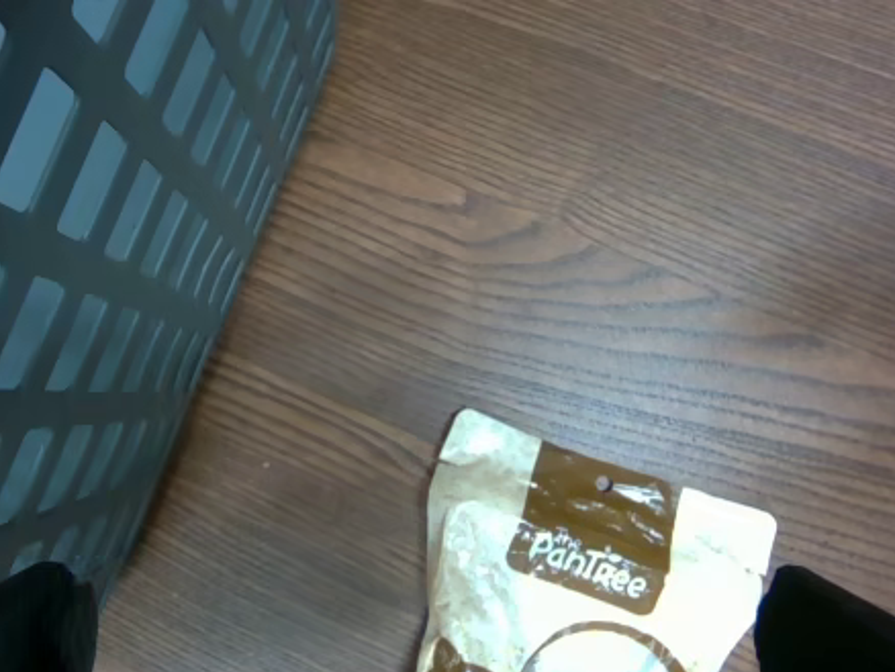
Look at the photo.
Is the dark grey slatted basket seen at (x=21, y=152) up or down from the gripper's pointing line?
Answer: Up.
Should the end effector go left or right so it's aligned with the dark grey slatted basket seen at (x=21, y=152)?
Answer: Left.
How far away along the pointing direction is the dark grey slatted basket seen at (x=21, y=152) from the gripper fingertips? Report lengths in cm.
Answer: About 5.8 centimeters.
